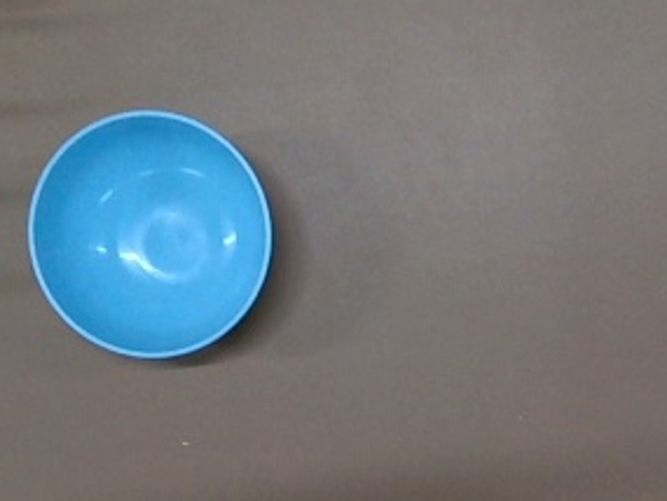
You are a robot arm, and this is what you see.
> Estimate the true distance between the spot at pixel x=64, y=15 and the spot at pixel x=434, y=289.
Around 0.276 m
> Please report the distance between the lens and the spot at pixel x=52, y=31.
Around 0.579 m
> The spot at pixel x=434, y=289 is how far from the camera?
Around 0.547 m
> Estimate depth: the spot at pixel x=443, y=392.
Around 0.544 m
